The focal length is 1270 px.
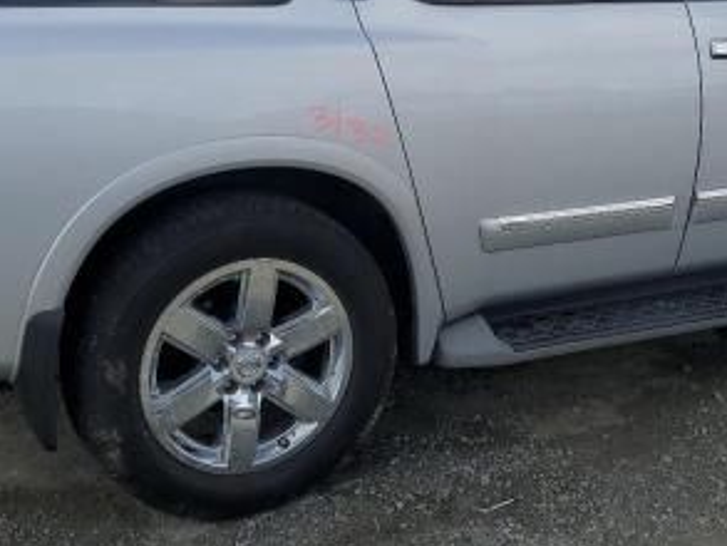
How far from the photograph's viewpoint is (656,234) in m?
3.74

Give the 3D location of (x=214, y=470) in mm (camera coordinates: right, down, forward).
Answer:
(-377, 498, 3319)

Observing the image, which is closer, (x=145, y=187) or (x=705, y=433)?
(x=145, y=187)

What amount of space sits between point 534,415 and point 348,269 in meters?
1.03

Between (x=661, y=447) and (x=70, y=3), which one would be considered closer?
(x=70, y=3)

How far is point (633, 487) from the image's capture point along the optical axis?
3544 mm

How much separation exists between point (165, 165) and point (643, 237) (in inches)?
58.2

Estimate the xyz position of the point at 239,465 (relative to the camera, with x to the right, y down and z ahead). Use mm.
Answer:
(-317, 490, 3348)

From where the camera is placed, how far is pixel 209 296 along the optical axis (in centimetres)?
329

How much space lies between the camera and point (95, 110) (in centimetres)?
293

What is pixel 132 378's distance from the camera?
124 inches

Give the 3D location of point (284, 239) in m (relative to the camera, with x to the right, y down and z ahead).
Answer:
(-0.20, -0.08, 3.18)

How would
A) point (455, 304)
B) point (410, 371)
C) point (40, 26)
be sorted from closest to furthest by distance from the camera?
1. point (40, 26)
2. point (455, 304)
3. point (410, 371)

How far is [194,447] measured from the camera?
3.34 meters

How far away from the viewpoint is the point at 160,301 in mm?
3110

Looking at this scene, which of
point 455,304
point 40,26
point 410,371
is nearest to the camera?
point 40,26

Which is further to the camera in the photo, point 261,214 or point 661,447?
point 661,447

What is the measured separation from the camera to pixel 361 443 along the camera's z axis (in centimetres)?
366

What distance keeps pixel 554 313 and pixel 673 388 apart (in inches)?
28.2

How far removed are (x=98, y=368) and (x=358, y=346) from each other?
2.23 ft

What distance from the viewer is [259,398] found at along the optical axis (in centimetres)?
333

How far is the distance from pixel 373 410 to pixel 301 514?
329 mm

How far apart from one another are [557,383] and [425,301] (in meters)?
0.96
